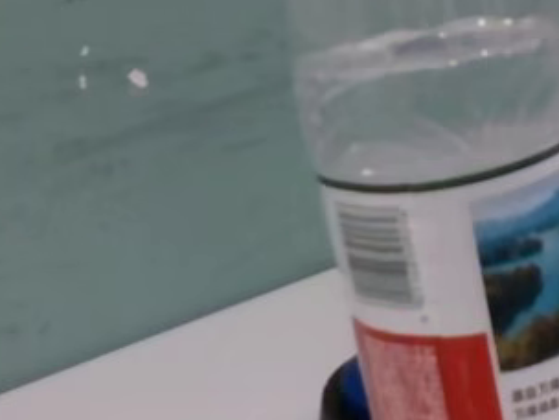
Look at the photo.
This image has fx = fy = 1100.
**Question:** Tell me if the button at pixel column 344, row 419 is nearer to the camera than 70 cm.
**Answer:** yes

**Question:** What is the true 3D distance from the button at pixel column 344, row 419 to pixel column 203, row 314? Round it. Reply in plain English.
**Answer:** It comes to 21 cm.

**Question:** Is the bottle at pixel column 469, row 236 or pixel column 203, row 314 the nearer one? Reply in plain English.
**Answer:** That's the bottle at pixel column 469, row 236.

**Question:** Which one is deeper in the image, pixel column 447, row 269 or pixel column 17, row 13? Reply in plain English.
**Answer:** Pixel column 17, row 13 is deeper.

